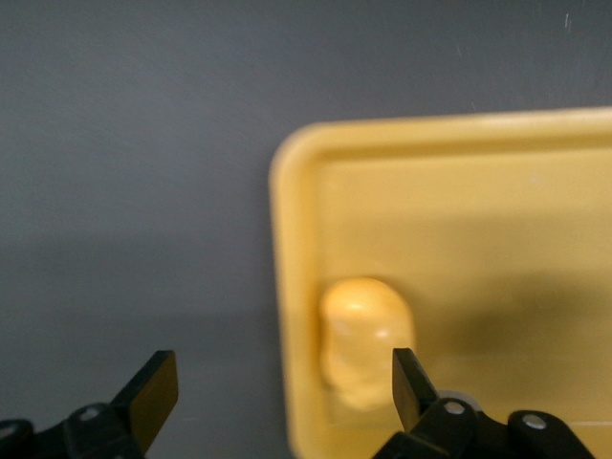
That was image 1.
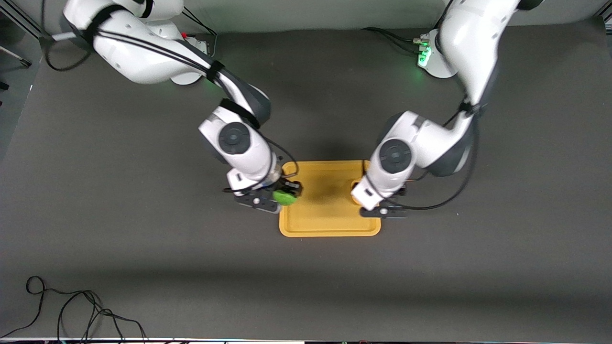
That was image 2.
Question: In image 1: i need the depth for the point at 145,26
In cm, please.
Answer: 26 cm.

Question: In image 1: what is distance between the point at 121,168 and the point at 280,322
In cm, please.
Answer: 17 cm.

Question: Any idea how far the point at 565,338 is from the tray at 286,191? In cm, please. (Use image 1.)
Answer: 23 cm.

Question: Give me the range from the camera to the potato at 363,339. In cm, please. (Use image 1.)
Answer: 24 cm.

